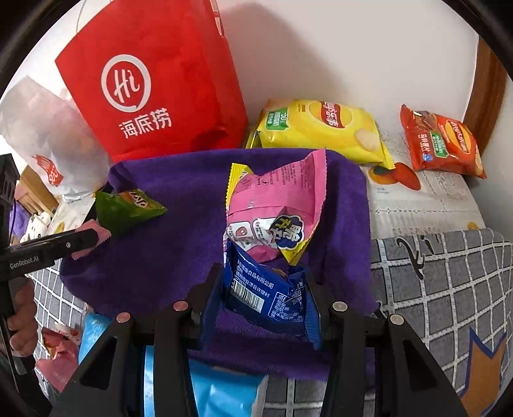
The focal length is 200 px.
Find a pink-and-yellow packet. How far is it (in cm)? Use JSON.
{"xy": [273, 211], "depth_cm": 13.8}
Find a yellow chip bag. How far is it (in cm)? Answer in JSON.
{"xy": [320, 128], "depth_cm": 22.3}
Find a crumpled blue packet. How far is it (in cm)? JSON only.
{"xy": [261, 293], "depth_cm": 9.8}
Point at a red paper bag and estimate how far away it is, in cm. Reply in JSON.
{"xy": [154, 86], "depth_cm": 16.7}
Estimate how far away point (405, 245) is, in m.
0.15
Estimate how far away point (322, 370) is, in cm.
9.3
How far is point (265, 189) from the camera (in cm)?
14.4
